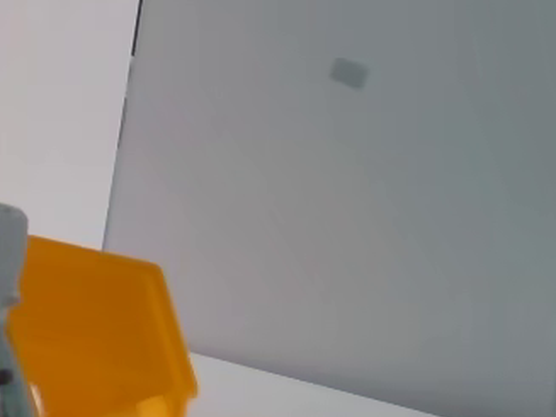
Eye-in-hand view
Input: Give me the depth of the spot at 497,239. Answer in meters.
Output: roughly 0.840 metres
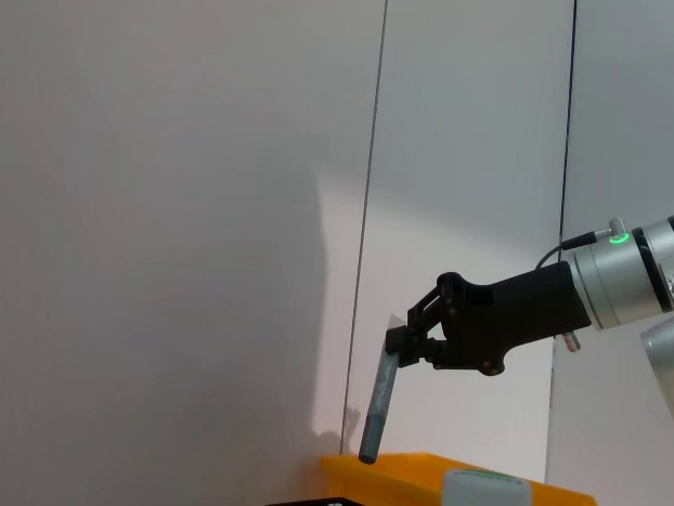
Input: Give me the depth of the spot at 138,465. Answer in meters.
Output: roughly 0.483 metres
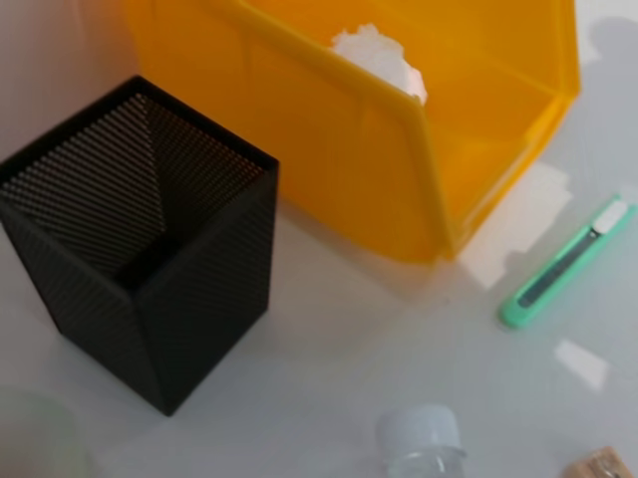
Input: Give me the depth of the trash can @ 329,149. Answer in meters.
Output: roughly 0.278 metres
